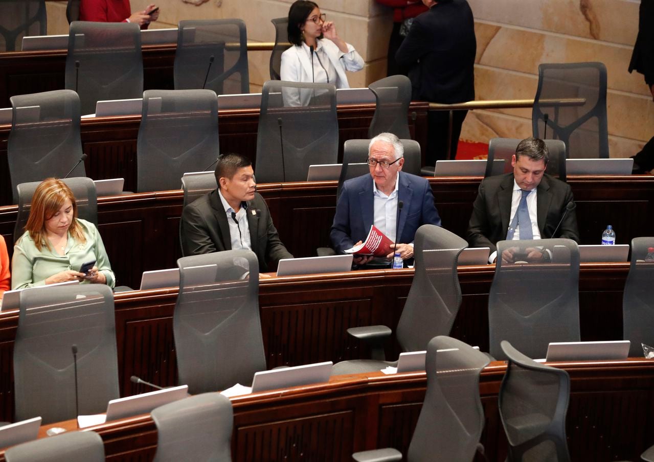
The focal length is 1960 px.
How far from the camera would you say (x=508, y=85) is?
14375 mm

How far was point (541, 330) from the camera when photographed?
791 cm

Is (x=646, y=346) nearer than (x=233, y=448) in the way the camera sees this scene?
No

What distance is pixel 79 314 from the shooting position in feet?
22.2

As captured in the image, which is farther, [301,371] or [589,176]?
[589,176]

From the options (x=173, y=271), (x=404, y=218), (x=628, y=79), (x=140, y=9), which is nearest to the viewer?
(x=173, y=271)

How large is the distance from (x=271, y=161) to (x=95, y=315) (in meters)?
3.48

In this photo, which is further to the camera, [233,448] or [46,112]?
[46,112]

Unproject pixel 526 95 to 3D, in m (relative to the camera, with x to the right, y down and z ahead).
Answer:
(1.45, -0.98, 14.26)

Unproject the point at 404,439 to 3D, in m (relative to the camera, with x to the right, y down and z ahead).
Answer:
(0.28, 0.75, 7.09)

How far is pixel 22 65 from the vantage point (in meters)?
11.6

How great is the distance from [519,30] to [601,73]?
3240 millimetres

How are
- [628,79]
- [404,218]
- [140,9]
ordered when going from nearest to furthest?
[404,218]
[628,79]
[140,9]

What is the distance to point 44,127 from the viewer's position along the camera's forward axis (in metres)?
9.27

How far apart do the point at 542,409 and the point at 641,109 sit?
738 cm

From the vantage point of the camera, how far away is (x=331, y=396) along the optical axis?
6801 millimetres

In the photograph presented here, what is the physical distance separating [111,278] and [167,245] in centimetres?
119

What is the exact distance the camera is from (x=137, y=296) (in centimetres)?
745

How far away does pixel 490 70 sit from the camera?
47.5 ft

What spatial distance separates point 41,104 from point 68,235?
1318 mm

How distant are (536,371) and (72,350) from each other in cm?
153

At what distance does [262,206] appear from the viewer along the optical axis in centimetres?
884

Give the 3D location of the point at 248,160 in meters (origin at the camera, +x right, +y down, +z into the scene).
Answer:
(-0.34, -0.31, 8.46)
